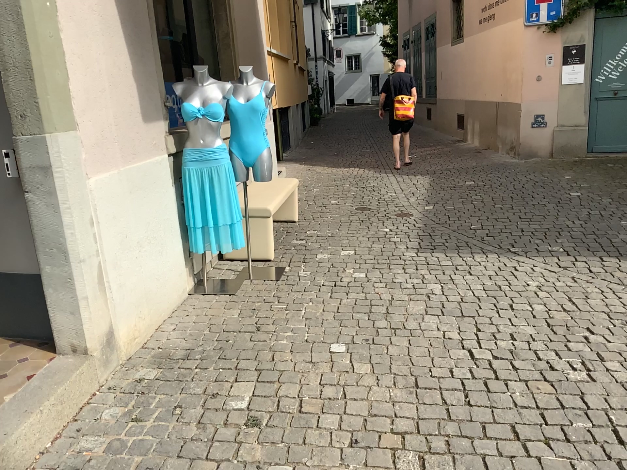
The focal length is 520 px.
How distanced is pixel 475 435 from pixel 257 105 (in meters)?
2.60

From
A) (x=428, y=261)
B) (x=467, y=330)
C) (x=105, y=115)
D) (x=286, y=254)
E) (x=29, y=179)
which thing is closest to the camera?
(x=29, y=179)

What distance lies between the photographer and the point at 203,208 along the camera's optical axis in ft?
12.0

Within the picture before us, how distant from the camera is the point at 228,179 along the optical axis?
359 centimetres

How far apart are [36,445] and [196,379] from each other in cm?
77

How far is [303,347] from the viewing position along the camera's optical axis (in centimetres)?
292

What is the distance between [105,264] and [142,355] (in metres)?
0.57

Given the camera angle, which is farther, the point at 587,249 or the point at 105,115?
the point at 587,249

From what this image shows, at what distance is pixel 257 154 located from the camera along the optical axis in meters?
3.82

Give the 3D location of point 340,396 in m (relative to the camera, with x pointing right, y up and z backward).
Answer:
(0.15, -0.76, -2.46)

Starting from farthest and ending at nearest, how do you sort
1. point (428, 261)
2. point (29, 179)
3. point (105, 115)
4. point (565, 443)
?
1. point (428, 261)
2. point (105, 115)
3. point (29, 179)
4. point (565, 443)

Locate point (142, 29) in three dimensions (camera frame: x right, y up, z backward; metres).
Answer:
(-1.01, 1.25, -3.16)

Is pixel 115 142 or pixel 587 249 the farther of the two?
pixel 587 249

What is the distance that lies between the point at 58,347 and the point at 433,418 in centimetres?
186

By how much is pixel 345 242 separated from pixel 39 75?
308 centimetres

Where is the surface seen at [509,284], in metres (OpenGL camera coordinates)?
(1.46, -0.35, -3.79)

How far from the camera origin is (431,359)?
2760 millimetres

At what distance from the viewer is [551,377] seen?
2.58m

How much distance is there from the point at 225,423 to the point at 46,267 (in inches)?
46.0

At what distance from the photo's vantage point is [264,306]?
3498 millimetres

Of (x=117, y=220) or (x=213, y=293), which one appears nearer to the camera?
(x=117, y=220)

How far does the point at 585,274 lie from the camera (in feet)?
13.0

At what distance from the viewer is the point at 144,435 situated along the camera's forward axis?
7.30ft
